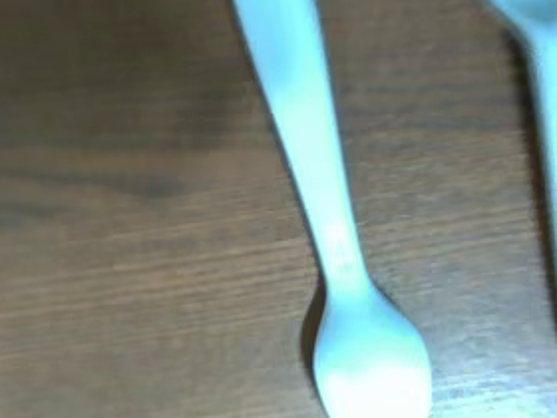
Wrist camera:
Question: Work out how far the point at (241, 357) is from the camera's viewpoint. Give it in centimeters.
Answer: Depth: 19 cm.

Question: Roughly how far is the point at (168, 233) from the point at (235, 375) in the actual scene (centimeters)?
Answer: That's roughly 5 cm.

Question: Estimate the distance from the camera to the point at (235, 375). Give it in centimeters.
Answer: About 19 cm from the camera.

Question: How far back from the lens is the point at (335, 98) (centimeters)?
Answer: Its depth is about 19 cm.

